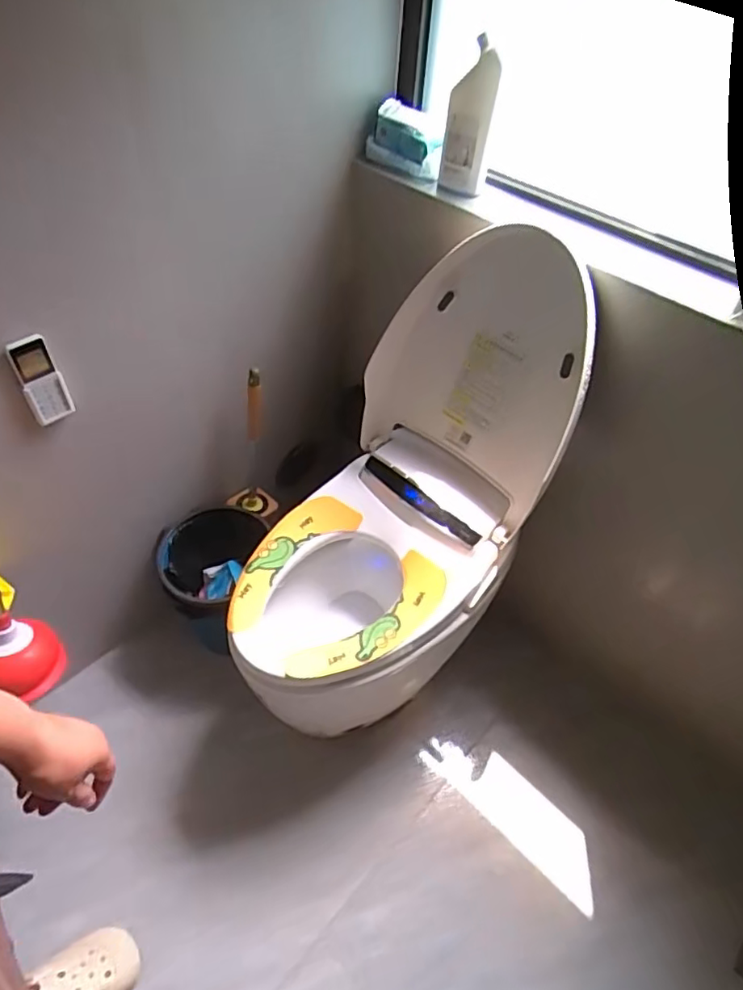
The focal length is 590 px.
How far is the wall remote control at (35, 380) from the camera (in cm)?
87.0
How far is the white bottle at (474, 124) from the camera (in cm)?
91.4
